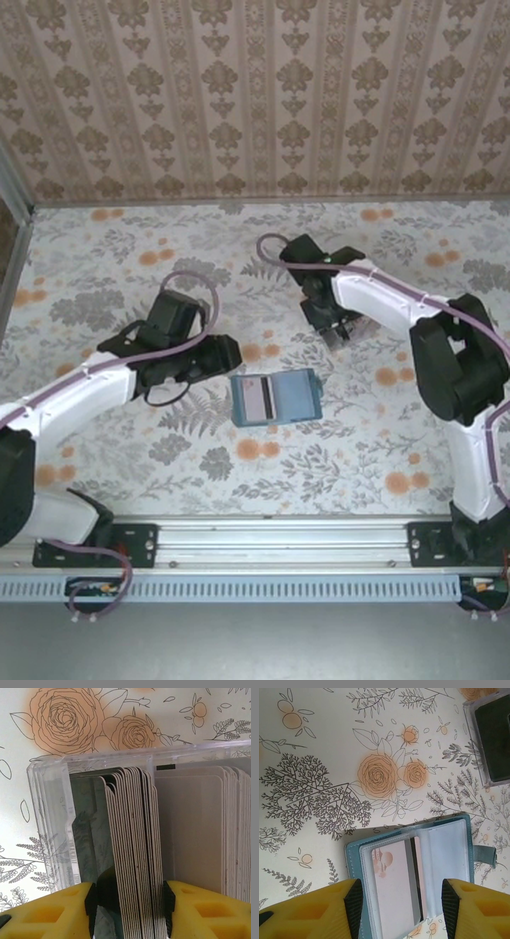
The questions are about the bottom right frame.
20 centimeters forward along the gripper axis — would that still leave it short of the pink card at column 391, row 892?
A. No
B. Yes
A. No
